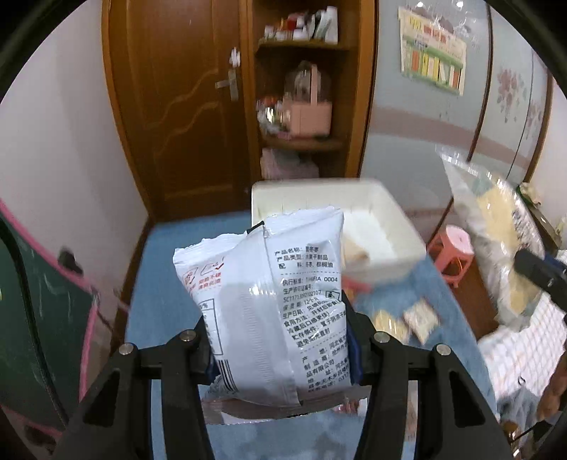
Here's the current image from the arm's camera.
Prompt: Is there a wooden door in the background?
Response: Yes, there is.

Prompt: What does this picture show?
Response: It shows an indoor room with a wooden door and shelves at the back, an open white box on a blue surface, and shiny plastic packets held up in the foreground.

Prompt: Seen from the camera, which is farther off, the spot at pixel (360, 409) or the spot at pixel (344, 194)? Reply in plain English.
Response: Between the spot at pixel (360, 409) and the spot at pixel (344, 194), the object deeper in the scene is the spot at pixel (344, 194).

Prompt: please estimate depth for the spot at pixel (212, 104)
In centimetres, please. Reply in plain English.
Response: Seen from the camera, the spot at pixel (212, 104) lies at a depth of 106 centimetres.

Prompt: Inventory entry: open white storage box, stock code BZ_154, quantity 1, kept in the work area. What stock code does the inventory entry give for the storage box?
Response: The stock code is BZ_154.

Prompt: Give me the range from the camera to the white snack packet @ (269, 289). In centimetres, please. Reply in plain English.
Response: The distance between the lens and the white snack packet @ (269, 289) is 7 centimetres.

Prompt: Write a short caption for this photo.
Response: A black gripper holds a crinkled white packet above a blue surface.

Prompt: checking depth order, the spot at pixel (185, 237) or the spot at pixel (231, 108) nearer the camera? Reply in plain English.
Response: Between the spot at pixel (185, 237) and the spot at pixel (231, 108), the one more in the foreground is the spot at pixel (185, 237).

